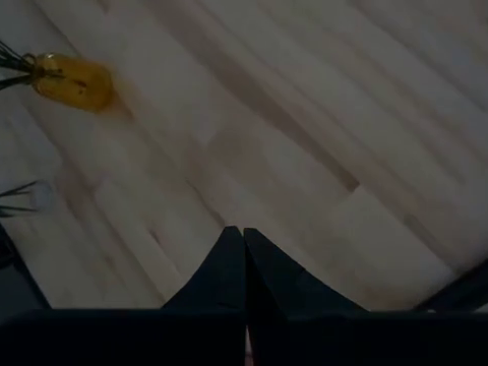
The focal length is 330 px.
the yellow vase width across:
6 cm.
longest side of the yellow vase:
10 cm.
